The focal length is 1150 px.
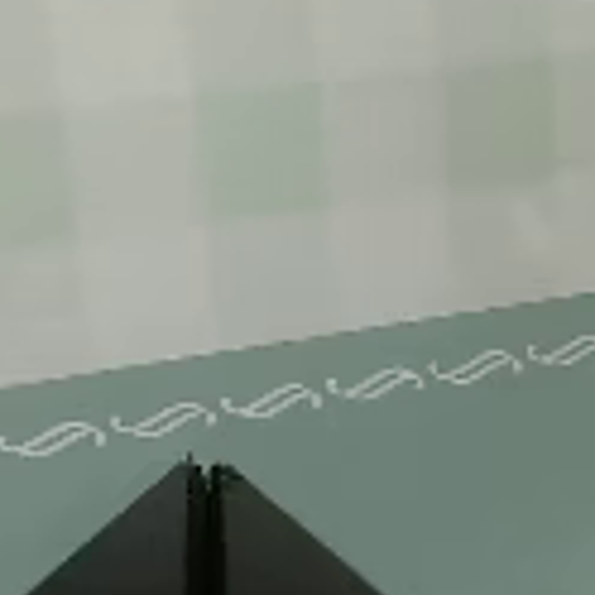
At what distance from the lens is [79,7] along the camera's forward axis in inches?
12.92

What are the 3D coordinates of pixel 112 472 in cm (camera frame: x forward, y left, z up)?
(34.9, 5.6, -5.4)

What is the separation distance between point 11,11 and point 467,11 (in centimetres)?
13.9

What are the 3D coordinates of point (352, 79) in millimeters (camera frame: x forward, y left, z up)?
(355, -17, 67)

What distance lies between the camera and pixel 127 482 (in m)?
0.351

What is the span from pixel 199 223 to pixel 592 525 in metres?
0.174

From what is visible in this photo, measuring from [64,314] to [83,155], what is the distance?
0.154 ft

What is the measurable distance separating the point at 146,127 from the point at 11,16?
49 millimetres

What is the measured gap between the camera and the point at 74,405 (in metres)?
0.343

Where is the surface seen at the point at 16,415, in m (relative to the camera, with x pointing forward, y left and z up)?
(0.338, 0.083, -0.035)

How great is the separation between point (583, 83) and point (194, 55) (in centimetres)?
12.7

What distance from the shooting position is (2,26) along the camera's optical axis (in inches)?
12.69

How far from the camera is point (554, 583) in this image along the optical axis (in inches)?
15.75

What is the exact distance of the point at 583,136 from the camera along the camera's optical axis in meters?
0.380

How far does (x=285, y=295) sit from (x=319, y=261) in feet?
0.049

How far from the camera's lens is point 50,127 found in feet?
1.082

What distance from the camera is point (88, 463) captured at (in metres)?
0.346

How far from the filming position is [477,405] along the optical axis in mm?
383
